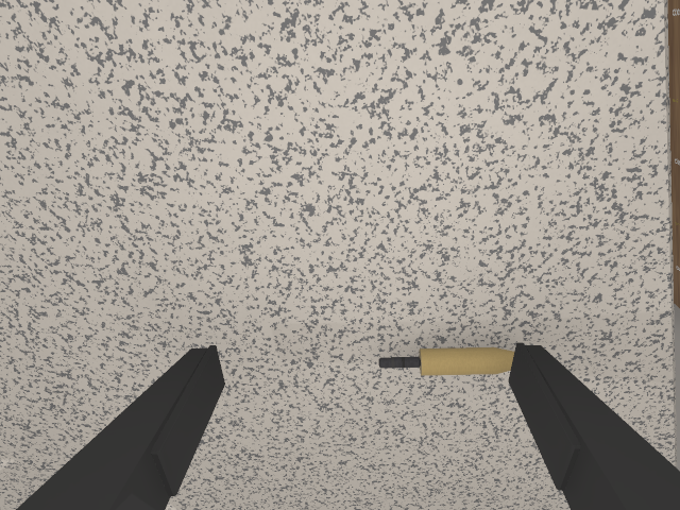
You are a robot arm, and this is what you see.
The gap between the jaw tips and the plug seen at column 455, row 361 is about 3 cm.
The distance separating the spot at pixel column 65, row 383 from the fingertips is 12 cm.
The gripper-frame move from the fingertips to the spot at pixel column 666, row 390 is 11 cm right, 2 cm down and 1 cm forward.
